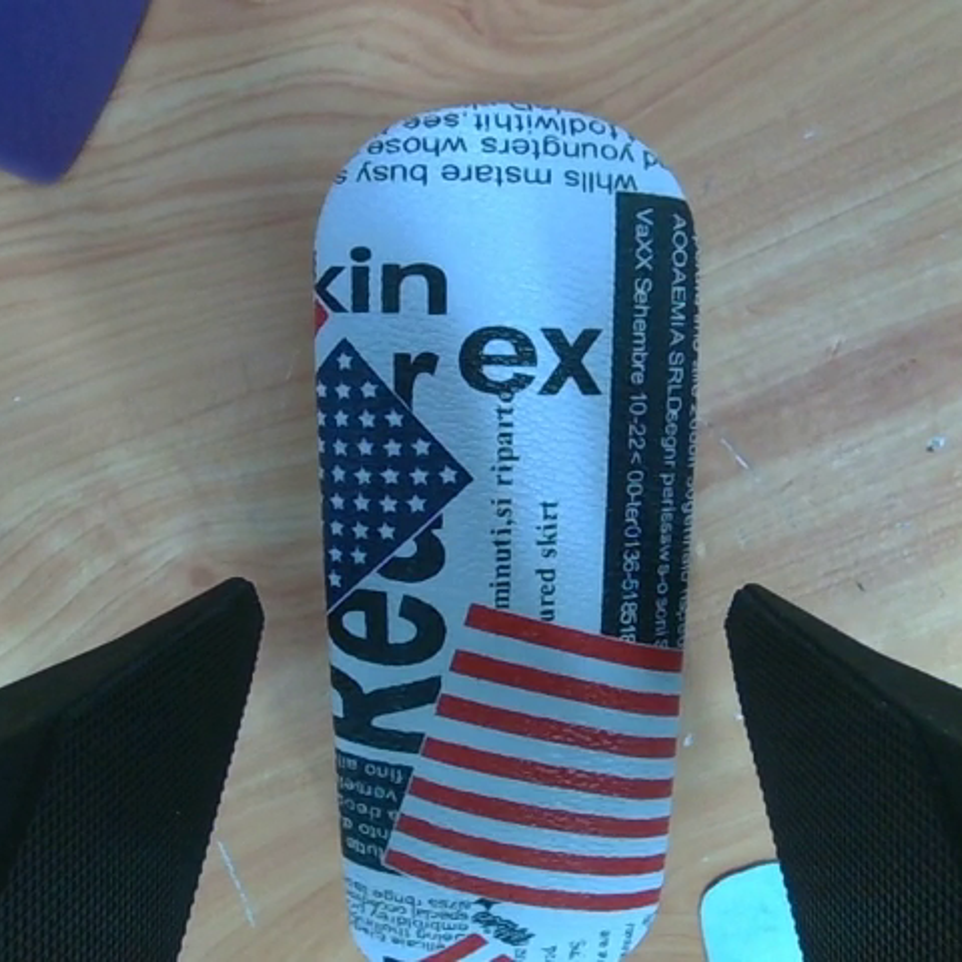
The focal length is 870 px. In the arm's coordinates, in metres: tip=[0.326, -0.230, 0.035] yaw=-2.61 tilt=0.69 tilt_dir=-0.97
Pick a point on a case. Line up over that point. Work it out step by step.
Case: pixel (500, 542)
Going straight down, the gripper lands at: (488, 597)
Error right in the picture ≈ 0.002 m
Error up in the picture ≈ 0.014 m
Picture right, in the arm's axes = (cos(yaw), sin(yaw)) = (cos(-2.61), sin(-2.61)) = (-0.862, -0.507)
Picture up, in the arm's axes = (-sin(yaw), cos(yaw)) = (0.507, -0.862)
Move = error right · picture right + error up · picture up = 0.002 · (-0.862, -0.507) + 0.014 · (0.507, -0.862) = (0.005, -0.013) m
Target = tip + move = (0.326, -0.230) + (0.005, -0.013) = (0.331, -0.243) m
Length of the move = √(0.005² + (-0.013)²) = 0.014 m
Lined up before the move (within 0.02 m)? 0.014 < 0.02, so yes
